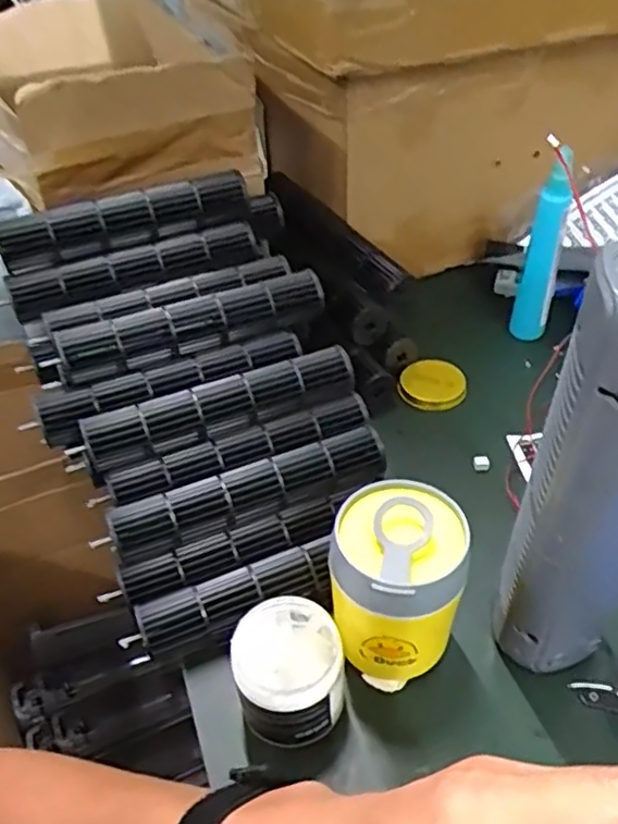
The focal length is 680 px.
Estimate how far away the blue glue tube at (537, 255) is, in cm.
74.2
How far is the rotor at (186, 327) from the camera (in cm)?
59.0
